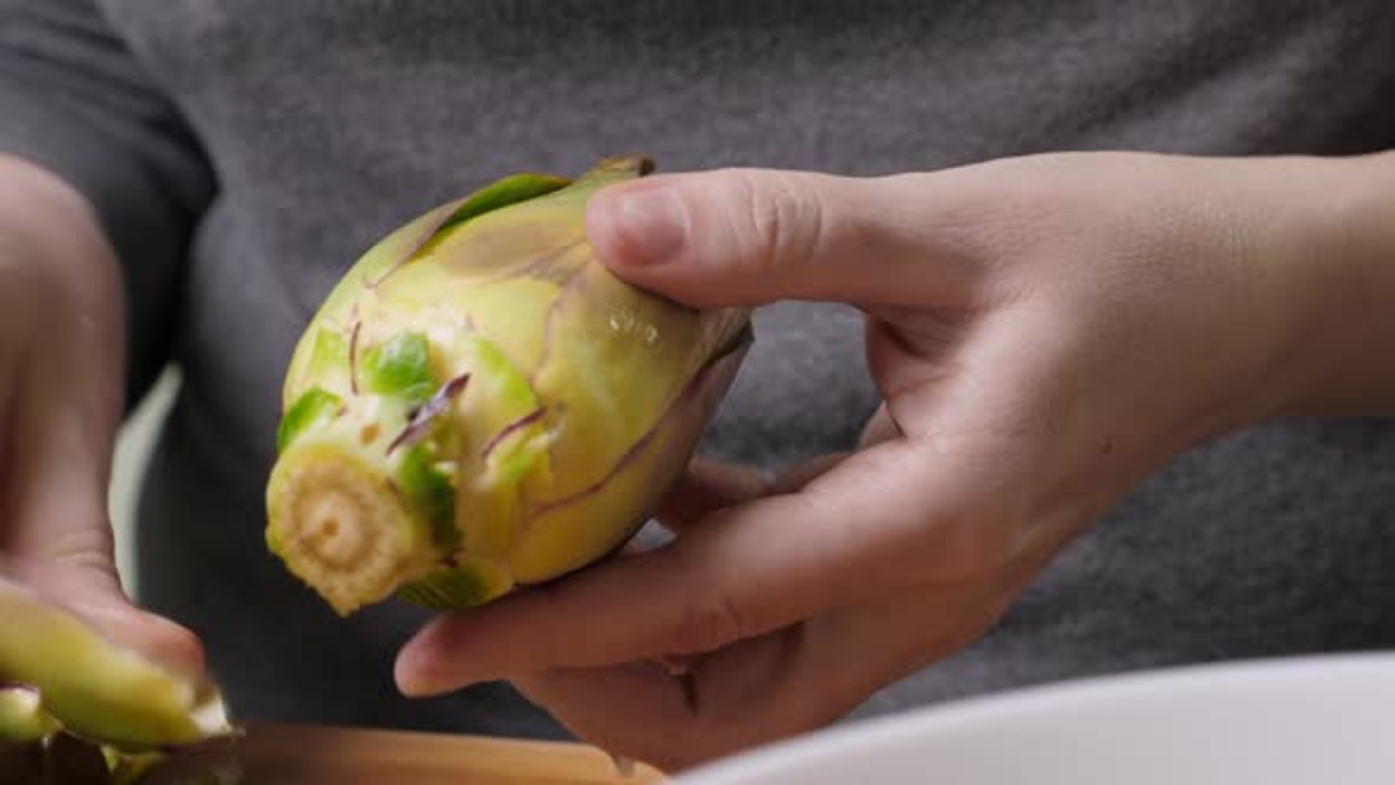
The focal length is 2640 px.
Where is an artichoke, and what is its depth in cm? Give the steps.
Position in the image: (485, 403)
Opposite edges: (282, 559), (637, 289)
Apparent size = √((637 − 282)² + (559 − 289)²) = 446 px
Physical size ≈ 8.0 cm
Depth = focal length × physical size / apparent size = 2640 × 8.0 / 446 = 47.4 cm
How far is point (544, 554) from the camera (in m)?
0.48
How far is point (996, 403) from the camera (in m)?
0.51
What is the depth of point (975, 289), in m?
0.51
